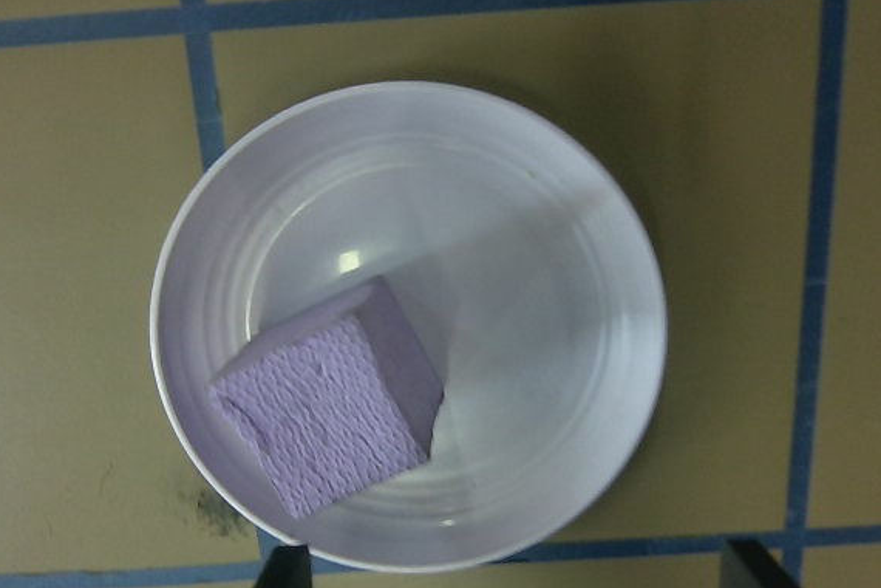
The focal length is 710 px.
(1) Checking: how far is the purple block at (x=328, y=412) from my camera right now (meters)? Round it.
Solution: 0.23 meters
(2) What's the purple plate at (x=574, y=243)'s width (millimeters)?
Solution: 199 millimeters
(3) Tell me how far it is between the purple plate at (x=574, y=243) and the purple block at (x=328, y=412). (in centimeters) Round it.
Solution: 12 centimeters
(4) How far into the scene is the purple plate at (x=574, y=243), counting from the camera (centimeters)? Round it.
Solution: 29 centimeters
